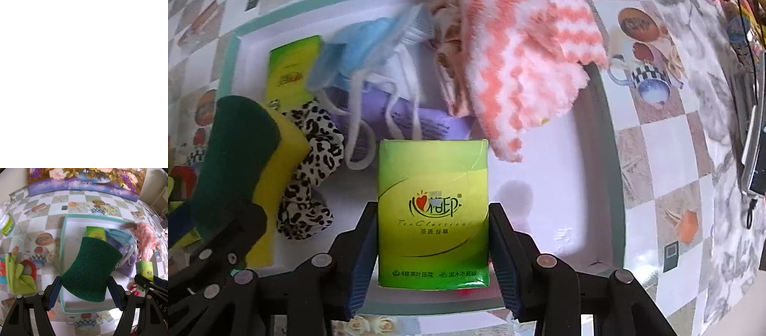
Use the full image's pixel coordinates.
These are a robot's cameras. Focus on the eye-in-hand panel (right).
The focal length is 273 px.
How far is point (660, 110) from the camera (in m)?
0.172
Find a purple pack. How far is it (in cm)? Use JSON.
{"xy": [426, 124], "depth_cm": 16.7}
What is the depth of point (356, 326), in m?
0.165
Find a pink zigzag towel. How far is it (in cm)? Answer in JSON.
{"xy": [527, 24], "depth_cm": 11.0}
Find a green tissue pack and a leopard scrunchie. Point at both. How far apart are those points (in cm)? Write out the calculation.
Green tissue pack: pixel (434, 210), depth ≈ 10.5 cm
Leopard scrunchie: pixel (313, 179), depth ≈ 15.1 cm
Gap across the image ≈ 7.1 cm
Depth gap = 15.1 - 10.5 = 4.6 cm
Total distance = sqrt(gap across the image^2 + depth gap^2) = sqrt(7.1^2 + 4.6^2) = 8.5 cm
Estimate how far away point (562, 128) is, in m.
0.176
